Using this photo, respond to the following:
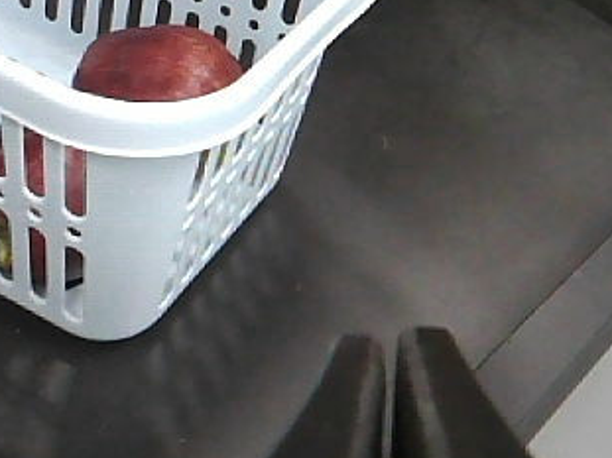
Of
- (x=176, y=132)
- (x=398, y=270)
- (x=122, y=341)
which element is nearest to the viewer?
(x=176, y=132)

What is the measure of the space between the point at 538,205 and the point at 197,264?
21.0cm

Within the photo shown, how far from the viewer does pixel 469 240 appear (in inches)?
20.45

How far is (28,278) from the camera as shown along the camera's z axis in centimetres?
40.9

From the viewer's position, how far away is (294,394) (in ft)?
1.417

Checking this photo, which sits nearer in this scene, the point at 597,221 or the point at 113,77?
the point at 113,77

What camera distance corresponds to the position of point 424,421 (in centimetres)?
9.6

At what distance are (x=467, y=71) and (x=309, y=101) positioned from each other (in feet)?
0.389

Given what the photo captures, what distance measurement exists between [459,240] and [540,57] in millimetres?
197

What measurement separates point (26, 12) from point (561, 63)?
343mm

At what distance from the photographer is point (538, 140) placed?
1.932 feet

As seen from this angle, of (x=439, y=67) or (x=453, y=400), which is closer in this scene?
(x=453, y=400)

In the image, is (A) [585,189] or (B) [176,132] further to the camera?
(A) [585,189]

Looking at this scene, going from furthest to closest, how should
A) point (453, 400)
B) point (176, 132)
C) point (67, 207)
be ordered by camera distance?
1. point (67, 207)
2. point (176, 132)
3. point (453, 400)

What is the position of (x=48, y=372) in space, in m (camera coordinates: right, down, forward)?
(-0.103, 0.058, 0.415)

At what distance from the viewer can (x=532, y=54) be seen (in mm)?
654

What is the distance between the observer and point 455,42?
64.6 cm

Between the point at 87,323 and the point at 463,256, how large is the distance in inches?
7.80

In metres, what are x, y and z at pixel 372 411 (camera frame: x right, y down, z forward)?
(0.007, 0.018, 0.097)

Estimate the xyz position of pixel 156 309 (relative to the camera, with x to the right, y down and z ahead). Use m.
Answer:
(-0.062, 0.034, 0.422)

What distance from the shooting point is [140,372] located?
1.389 ft

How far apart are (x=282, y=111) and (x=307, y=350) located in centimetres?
11.0

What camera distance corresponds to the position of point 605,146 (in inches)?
23.55
